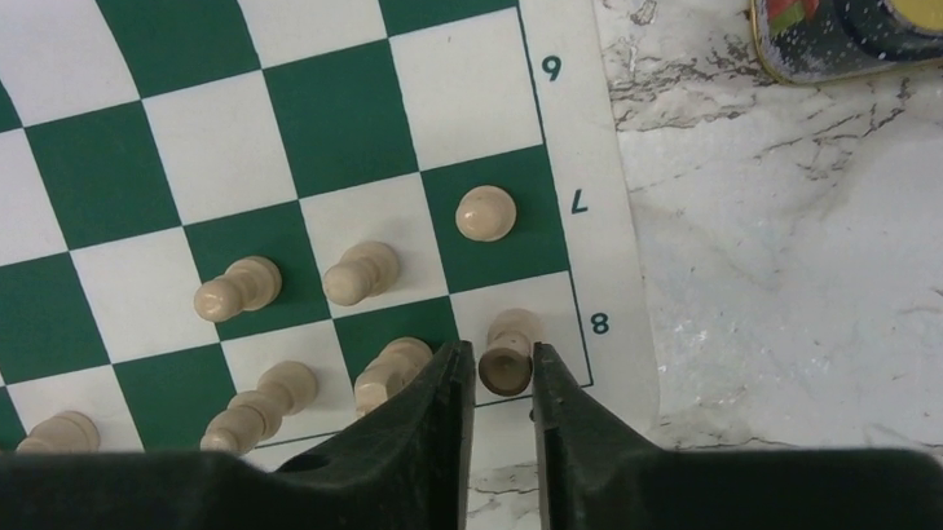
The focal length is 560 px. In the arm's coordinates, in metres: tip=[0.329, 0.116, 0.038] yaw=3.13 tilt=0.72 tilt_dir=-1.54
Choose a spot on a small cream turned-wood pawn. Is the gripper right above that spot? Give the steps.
Small cream turned-wood pawn: at (242, 290)
Spot straight below the gripper: (502, 355)
Offset right in the picture ≈ -0.070 m
Offset up in the picture ≈ 0.018 m
Picture right, in the arm's axes = (cos(yaw), sin(yaw)) = (cos(3.13), sin(3.13)) = (-1.000, 0.012)
Picture up, in the arm's axes = (-sin(yaw), cos(yaw)) = (-0.012, -1.000)
Move = offset right · picture right + offset up · picture up = -0.070 · (-1.000, 0.012) + 0.018 · (-0.012, -1.000) = (0.070, -0.019) m
Target = tip + move = (0.329, 0.116) + (0.070, -0.019) = (0.399, 0.097) m
Length of the move = √(0.070² + (-0.019)²) = 0.073 m
Lined up (within 0.02 m)? 0.073 ≥ 0.02, so no
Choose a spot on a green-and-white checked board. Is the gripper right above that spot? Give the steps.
Green-and-white checked board: at (227, 115)
Spot straight below the gripper: (502, 355)
Offset right in the picture ≈ -0.079 m
Offset up in the picture ≈ 0.066 m
Picture right, in the arm's axes = (cos(yaw), sin(yaw)) = (cos(3.13), sin(3.13)) = (-1.000, 0.012)
Picture up, in the arm's axes = (-sin(yaw), cos(yaw)) = (-0.012, -1.000)
Move = offset right · picture right + offset up · picture up = -0.079 · (-1.000, 0.012) + 0.066 · (-0.012, -1.000) = (0.078, -0.067) m
Target = tip + move = (0.329, 0.116) + (0.078, -0.067) = (0.407, 0.049) m
Length of the move = √(0.078² + (-0.067)²) = 0.103 m
Lined up (within 0.02 m)? 0.103 ≥ 0.02, so no
